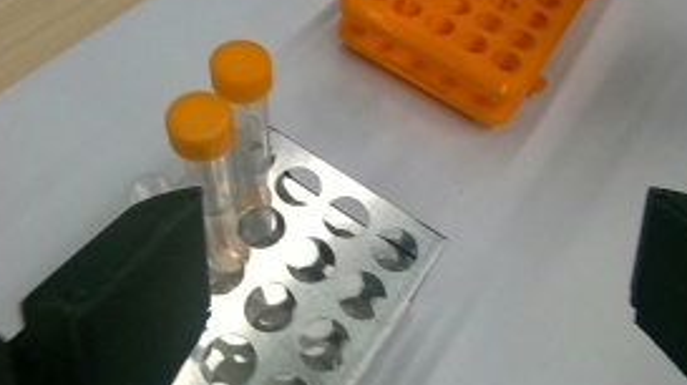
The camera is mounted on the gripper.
### To shove the orange-capped tube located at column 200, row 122 toward the middle of the image, which side of it do you press on, right or left?
left

### To slide the orange cap located at column 240, row 61 to the nearest side edge of the photo, which way should it move, right or left?
left

### Starting from the centre of the picture, which direction leads away from the orange-capped tube, right or left?
right

